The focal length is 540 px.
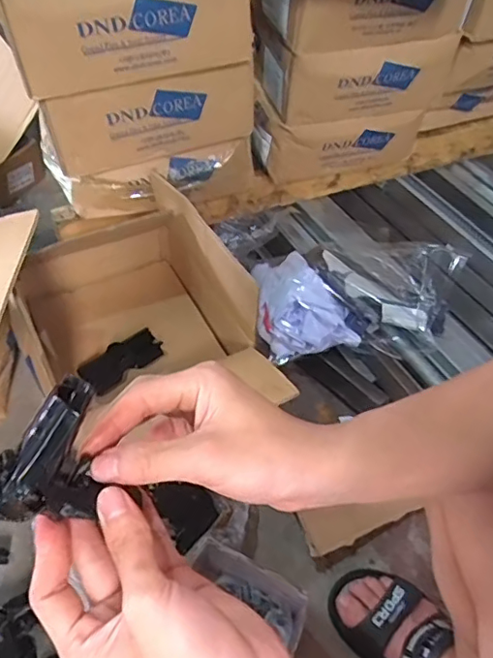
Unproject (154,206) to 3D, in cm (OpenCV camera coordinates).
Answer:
(-15.5, -20.7, 90.7)

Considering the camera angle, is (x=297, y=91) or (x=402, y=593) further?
(x=297, y=91)

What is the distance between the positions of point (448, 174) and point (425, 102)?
26.1 centimetres

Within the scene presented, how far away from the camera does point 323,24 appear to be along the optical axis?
0.769 m

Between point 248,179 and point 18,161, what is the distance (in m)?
0.500

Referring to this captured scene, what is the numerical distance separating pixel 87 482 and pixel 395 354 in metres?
0.691

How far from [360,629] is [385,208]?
2.590 ft

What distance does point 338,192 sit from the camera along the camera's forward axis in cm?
116.1

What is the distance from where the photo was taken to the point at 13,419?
0.861m

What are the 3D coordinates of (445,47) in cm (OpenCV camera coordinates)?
(34.1, -48.3, 90.4)

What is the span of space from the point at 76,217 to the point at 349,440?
0.732 metres

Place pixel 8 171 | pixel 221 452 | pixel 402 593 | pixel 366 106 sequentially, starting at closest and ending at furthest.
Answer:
pixel 221 452 < pixel 402 593 < pixel 366 106 < pixel 8 171

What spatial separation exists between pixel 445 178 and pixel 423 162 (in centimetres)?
7.3

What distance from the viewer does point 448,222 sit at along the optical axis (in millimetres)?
1153

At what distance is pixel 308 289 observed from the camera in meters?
0.896

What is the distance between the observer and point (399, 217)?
114.8 centimetres

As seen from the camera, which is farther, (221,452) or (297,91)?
(297,91)

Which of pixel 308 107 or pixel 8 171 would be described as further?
pixel 8 171

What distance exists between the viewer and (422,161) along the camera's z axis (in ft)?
3.920

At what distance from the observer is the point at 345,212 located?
1.129 m

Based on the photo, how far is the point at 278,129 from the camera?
0.919 metres

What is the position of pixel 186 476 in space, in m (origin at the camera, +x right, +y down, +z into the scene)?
(-0.033, 0.079, 0.302)

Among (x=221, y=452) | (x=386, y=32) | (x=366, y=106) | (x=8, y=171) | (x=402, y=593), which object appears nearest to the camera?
(x=221, y=452)
